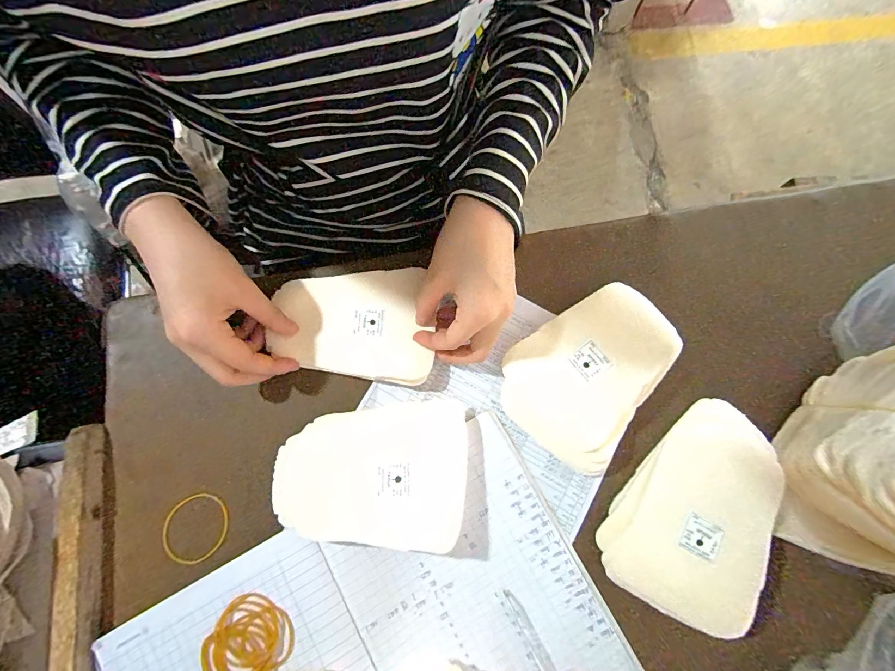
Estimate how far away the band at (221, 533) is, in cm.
30.8
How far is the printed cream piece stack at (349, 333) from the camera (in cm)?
33.7
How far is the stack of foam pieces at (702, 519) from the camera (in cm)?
30.0
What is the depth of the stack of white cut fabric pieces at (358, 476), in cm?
30.3
